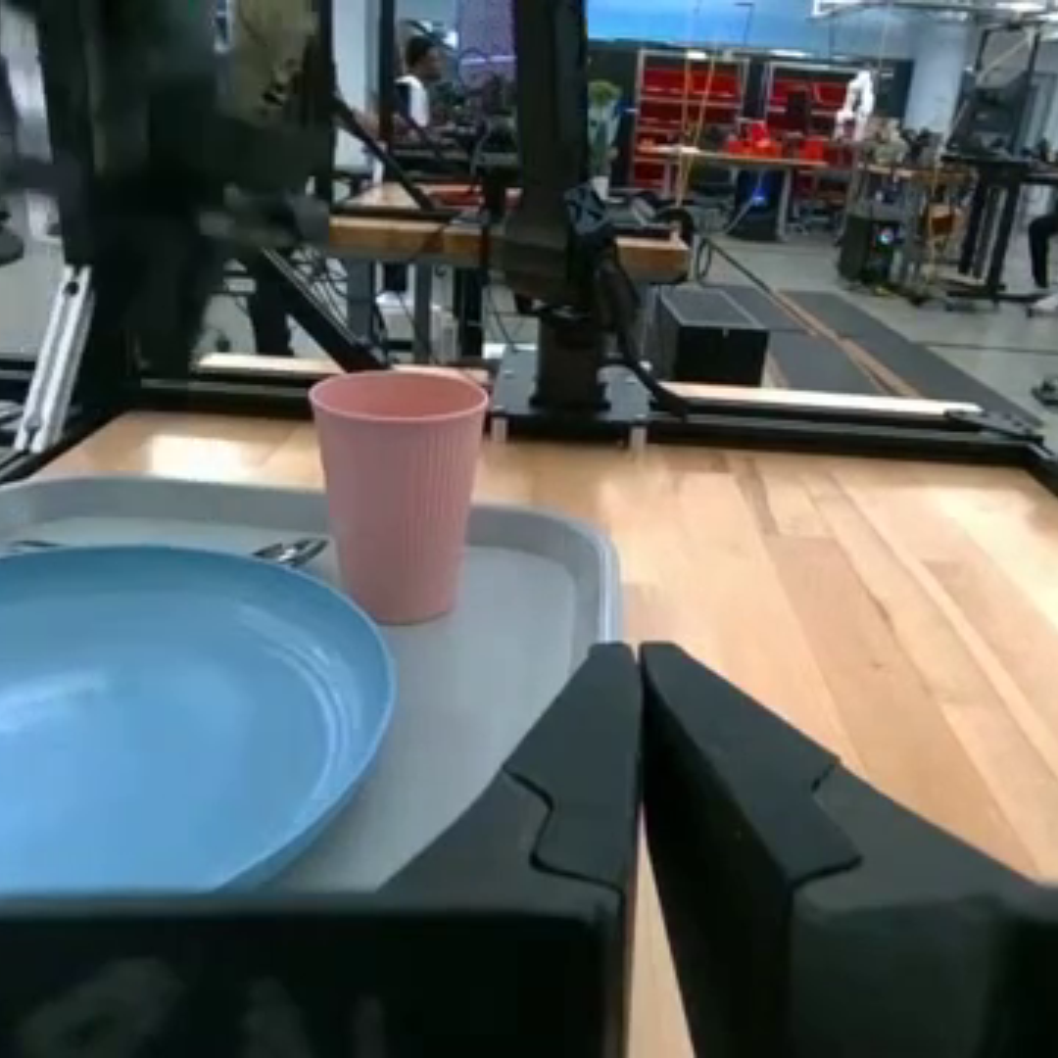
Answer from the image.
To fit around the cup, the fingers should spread 65 mm.
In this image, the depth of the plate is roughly 363 mm.
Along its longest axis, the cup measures 123 mm.
